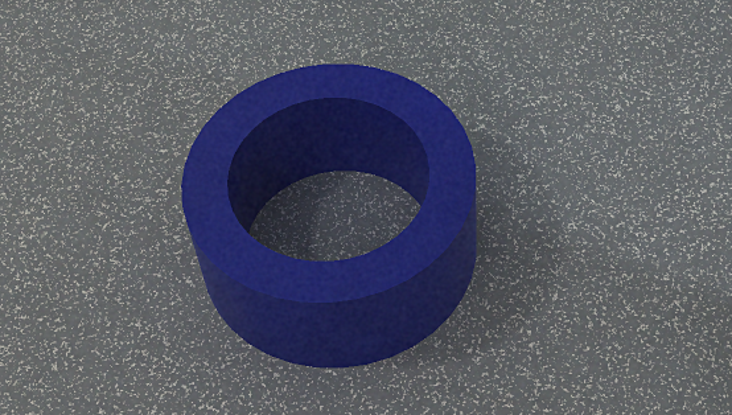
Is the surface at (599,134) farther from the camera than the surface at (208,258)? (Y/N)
Y
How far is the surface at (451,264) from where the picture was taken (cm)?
52.1 centimetres
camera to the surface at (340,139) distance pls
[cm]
57.4 centimetres
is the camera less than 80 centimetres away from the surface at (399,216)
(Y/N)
Y
